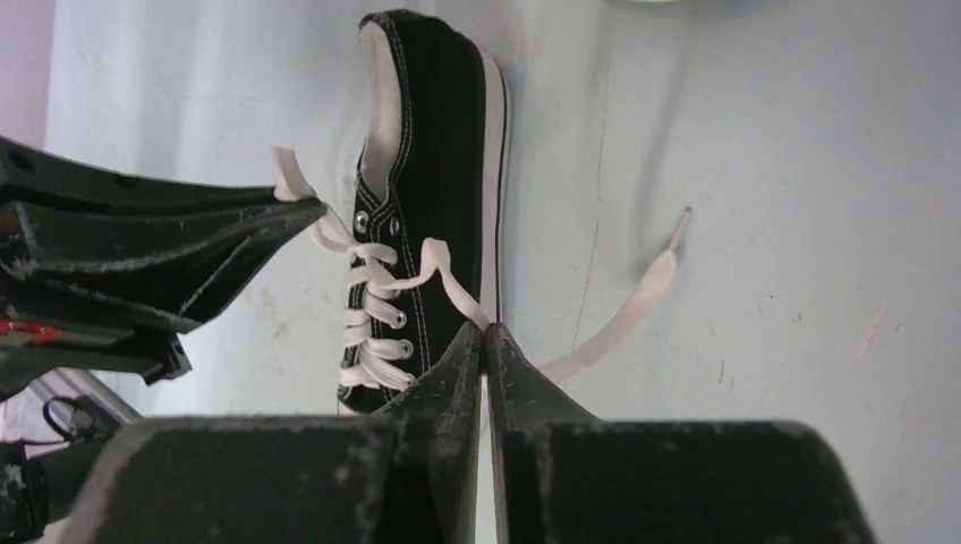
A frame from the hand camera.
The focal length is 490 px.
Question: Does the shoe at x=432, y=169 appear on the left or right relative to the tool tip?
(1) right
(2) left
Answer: 2

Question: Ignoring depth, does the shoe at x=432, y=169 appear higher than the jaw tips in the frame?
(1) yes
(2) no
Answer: 1

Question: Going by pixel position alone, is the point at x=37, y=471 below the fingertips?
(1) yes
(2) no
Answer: 1

